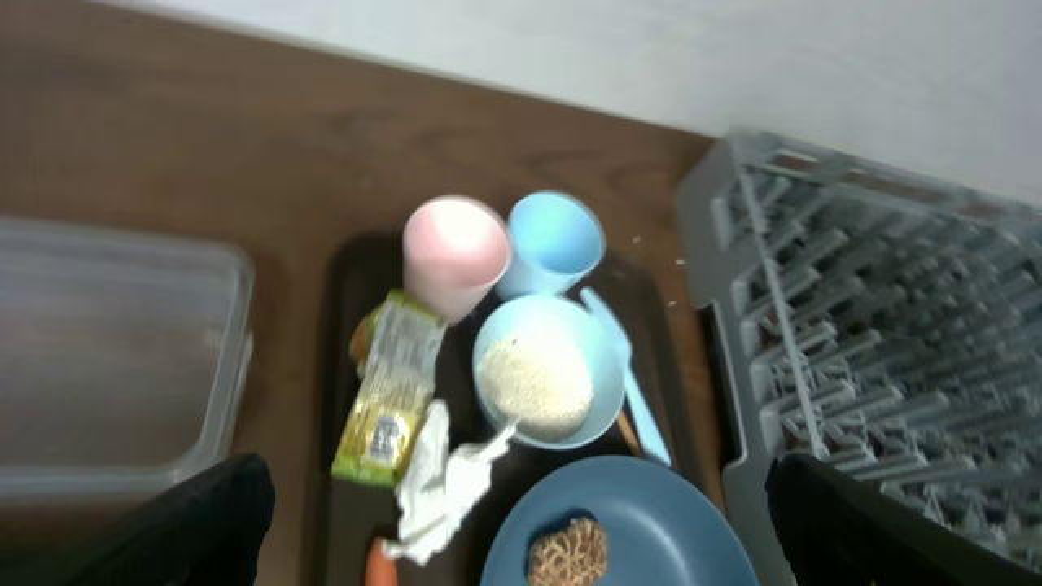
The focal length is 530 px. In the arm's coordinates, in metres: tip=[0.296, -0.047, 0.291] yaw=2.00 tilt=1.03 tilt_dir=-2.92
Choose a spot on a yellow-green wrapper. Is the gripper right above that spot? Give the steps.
Yellow-green wrapper: pixel (388, 406)
Where the gripper would land: (376, 567)
Offset right in the picture ~ -0.007 m, ignoring height (the point only appears right of the landing spot because of the viewpoint)
Offset up in the picture ~ 0.096 m
Picture right, in the arm's axes = (cos(yaw), sin(yaw)) = (cos(2.00), sin(2.00)) = (-0.416, 0.909)
Picture up, in the arm's axes = (-sin(yaw), cos(yaw)) = (-0.909, -0.416)
Move = offset right * picture right + offset up * picture up = -0.007 * (-0.416, 0.909) + 0.096 * (-0.909, -0.416) = (-0.084, -0.046) m
Goal = tip + move = (0.296, -0.047) + (-0.084, -0.046) = (0.212, -0.093) m
Distance to move = sqrt((-0.084)**2 + (-0.046)**2) = 0.096 m
Lined up (within 0.02 m)? 0.096 >= 0.02, so no
